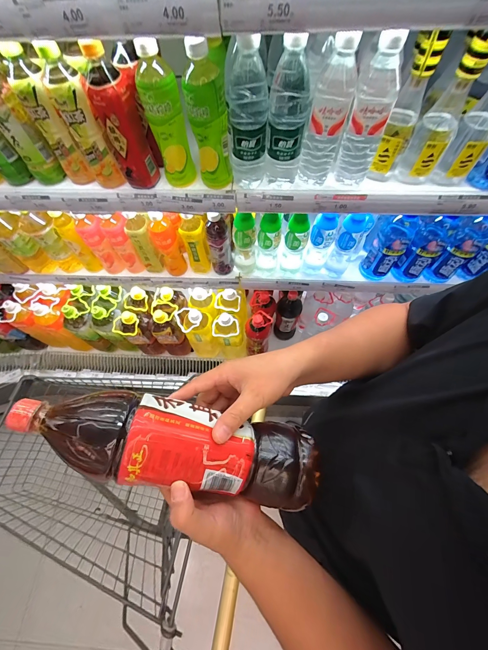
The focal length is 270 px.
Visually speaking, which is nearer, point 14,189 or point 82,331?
point 14,189

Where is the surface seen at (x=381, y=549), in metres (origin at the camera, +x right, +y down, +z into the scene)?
(0.134, 0.219, 0.263)

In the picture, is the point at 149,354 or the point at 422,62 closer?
the point at 422,62

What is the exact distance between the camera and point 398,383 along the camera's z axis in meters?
0.312

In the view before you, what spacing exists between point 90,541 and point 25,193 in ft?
2.943

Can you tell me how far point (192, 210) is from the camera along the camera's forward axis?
1.917 feet

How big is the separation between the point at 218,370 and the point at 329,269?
0.627 meters

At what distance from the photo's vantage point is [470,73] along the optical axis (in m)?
0.395

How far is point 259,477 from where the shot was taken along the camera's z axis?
294mm

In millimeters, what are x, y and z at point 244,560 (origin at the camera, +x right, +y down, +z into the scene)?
(0, 243, 278)

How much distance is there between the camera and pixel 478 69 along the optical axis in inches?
15.56

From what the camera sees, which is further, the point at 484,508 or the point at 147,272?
the point at 147,272

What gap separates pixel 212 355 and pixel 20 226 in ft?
2.390

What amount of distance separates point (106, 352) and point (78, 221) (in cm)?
62.3

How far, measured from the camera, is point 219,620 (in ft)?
1.481

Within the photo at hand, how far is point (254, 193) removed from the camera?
0.548m

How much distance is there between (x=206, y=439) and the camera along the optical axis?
272 millimetres

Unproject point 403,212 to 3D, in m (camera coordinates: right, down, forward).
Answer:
(0.333, -0.235, 0.562)

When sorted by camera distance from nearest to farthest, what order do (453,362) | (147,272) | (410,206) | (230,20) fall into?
(453,362) < (230,20) < (410,206) < (147,272)

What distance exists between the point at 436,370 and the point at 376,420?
0.086 m

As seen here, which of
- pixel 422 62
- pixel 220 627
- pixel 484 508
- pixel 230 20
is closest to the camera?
pixel 484 508

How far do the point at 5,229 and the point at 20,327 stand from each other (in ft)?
1.451

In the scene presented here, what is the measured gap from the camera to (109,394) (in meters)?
0.288
